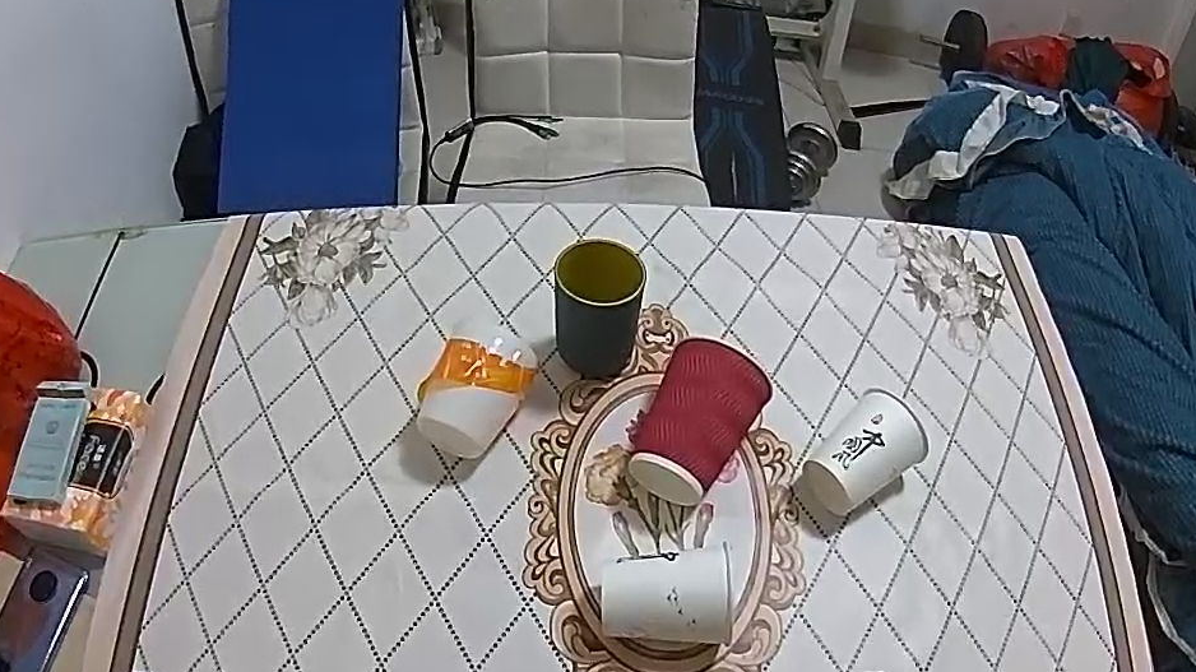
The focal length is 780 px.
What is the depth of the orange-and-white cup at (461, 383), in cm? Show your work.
Actual span: about 6.9 cm
Endpoints: (434, 366), (511, 415)
Apparent span = sqrt((511 - 434)^2 + (415 - 366)^2) = 91 px
Depth = focal length * actual span / apparent span = 780 * 6.9 / 91 = 59.1 cm
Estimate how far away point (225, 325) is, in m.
0.713
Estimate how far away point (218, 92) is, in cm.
125.2
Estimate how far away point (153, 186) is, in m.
1.145
